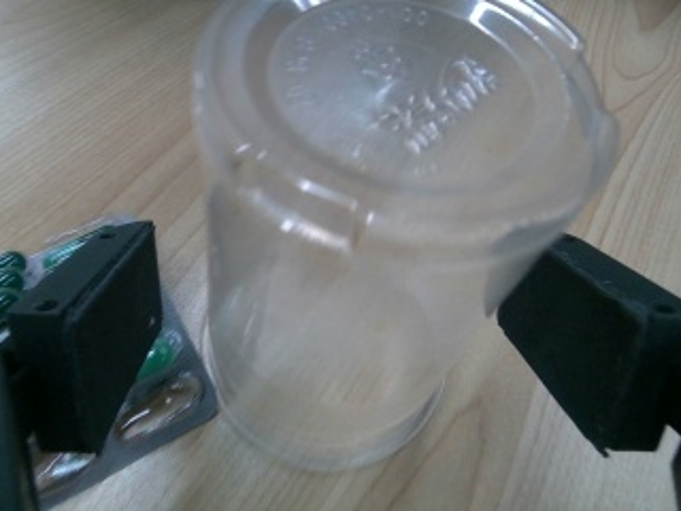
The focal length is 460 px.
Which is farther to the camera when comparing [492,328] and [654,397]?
[492,328]

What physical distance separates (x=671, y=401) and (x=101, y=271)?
0.09 m

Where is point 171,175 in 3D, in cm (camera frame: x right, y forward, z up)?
(-6.0, 15.8, 2.8)

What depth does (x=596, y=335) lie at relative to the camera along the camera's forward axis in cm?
8.0

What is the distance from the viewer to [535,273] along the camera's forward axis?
96mm

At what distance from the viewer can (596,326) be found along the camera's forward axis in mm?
80

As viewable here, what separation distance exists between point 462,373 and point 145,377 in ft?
0.29

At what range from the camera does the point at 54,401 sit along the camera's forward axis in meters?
0.07

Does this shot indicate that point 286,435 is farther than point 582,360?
Yes

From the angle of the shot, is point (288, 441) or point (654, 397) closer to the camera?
point (654, 397)

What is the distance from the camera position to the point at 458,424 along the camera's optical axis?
5.05 inches

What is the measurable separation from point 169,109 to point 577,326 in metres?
0.16

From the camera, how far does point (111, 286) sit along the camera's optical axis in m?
0.07

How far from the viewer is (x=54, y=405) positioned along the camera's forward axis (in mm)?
66

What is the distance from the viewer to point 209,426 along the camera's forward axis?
0.12m

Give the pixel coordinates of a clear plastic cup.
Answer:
(384, 213)

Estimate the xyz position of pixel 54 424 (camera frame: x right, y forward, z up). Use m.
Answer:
(-0.044, 0.067, -0.026)

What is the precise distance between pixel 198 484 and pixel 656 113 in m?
0.22
